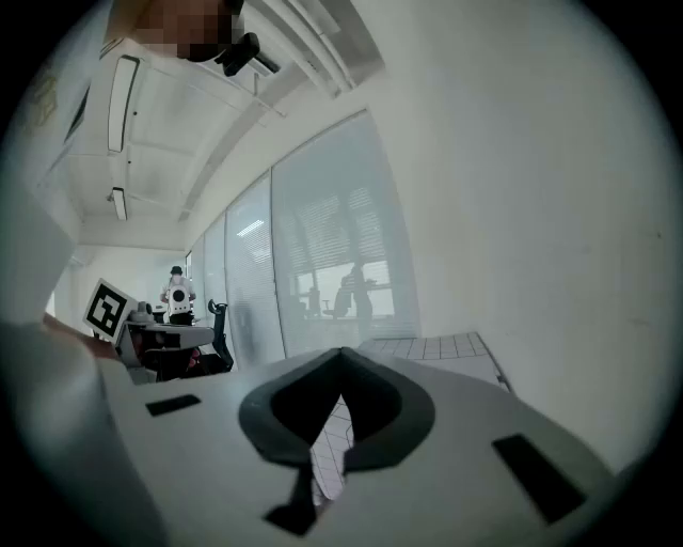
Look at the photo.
i need the depth for the spot at (299,167)
Answer in meters. Approx. 1.20 meters.
From the camera, how far is the spot at (482,189), in meters? Approx. 0.60 meters.
Which is closest to the camera between the spot at (279,310) and the spot at (354,249)? The spot at (354,249).
